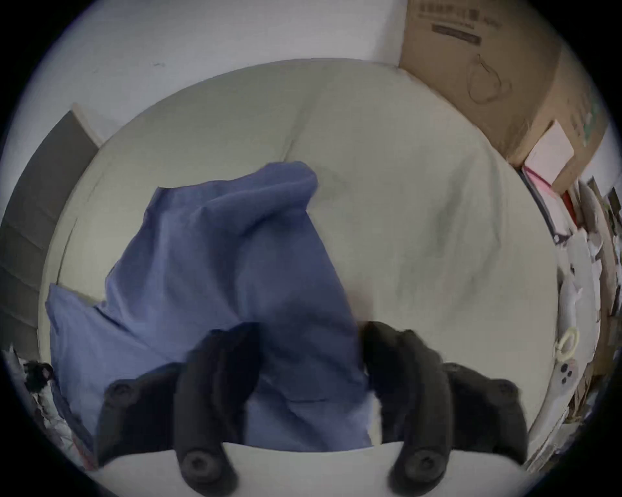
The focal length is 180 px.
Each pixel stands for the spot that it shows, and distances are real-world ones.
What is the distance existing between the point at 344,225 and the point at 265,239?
56mm

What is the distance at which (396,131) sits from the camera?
17.9 cm

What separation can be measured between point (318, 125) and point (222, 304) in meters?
0.208

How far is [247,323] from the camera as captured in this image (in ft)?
0.340

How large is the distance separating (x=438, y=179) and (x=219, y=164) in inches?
8.89

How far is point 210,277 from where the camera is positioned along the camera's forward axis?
0.113m

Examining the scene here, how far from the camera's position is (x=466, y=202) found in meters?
0.138

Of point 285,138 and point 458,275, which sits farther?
point 285,138

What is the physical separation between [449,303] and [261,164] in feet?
0.641

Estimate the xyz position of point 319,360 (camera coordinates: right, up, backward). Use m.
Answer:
(0.005, -0.067, -0.097)

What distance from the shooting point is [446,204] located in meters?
0.136

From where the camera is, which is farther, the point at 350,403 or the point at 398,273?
the point at 398,273

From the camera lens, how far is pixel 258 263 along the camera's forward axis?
11.8 cm

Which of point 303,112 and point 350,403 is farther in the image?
point 303,112

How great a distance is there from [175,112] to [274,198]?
1.410 feet

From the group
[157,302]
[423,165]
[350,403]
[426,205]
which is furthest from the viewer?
[423,165]

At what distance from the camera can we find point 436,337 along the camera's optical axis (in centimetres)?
9.6

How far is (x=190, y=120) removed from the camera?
0.760ft

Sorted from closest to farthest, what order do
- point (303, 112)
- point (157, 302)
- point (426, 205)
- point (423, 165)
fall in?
point (157, 302) → point (426, 205) → point (423, 165) → point (303, 112)

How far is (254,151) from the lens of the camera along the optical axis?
16.7 cm

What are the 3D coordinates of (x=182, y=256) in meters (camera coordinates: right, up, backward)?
(-0.101, -0.006, -0.123)

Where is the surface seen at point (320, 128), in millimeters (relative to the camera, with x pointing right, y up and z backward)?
(10, 135, -179)

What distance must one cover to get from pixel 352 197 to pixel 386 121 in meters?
0.150
